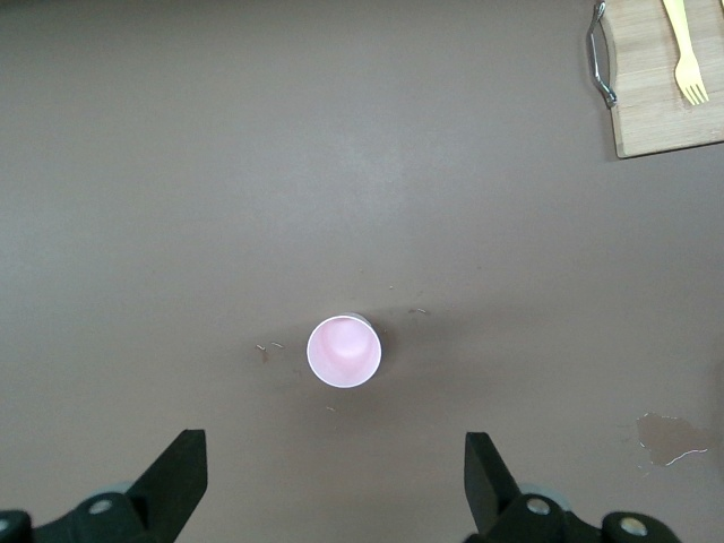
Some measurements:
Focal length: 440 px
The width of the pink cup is 85 mm.
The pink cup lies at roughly 528 mm from the camera.
